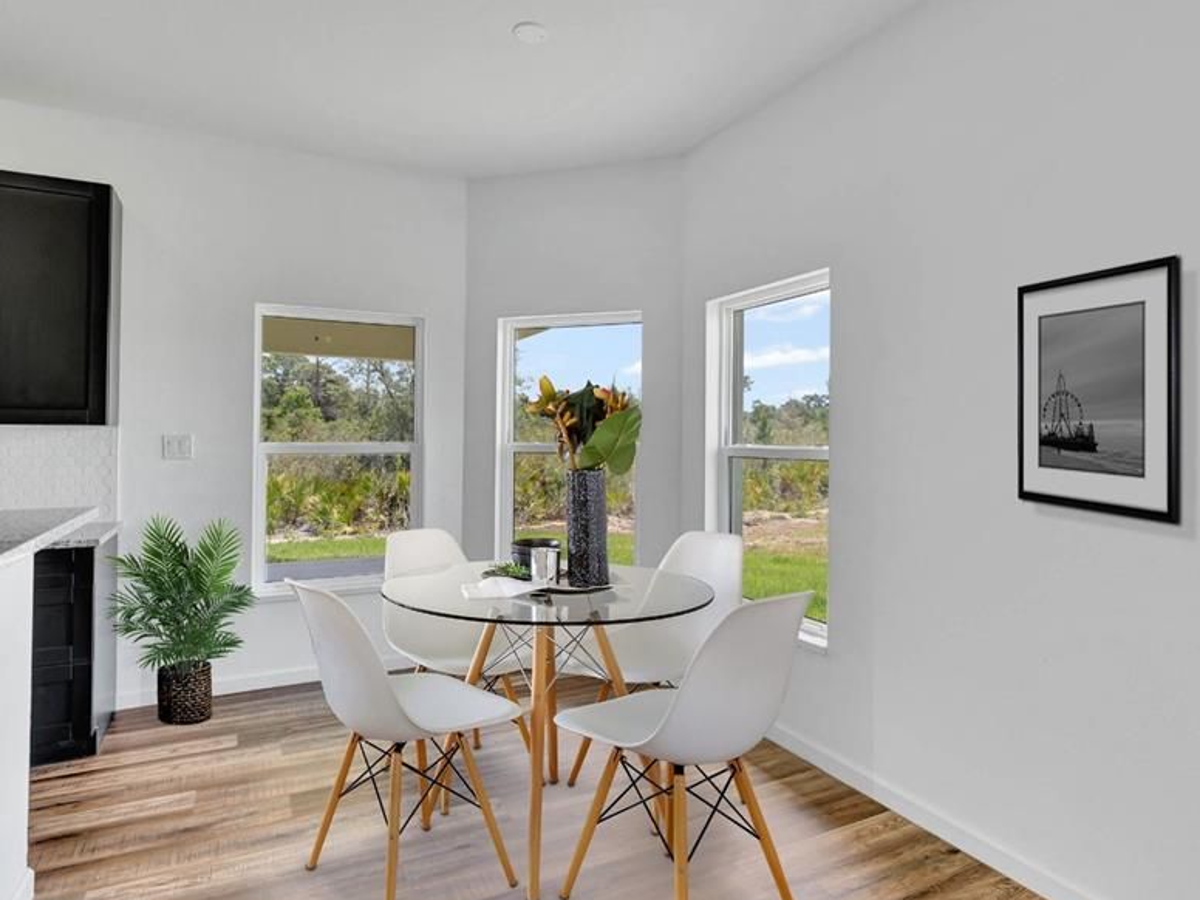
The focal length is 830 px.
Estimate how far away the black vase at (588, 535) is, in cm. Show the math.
Opposite edges: (584, 469), (588, 589)
Physical span ~ 39.2 cm
Span in pixels = sqrt((588 - 584)**2 + (589 - 469)**2) = 120 px
Depth = focal length * physical span / span in pixels = 830 * 39.2 / 120 = 271.1 cm
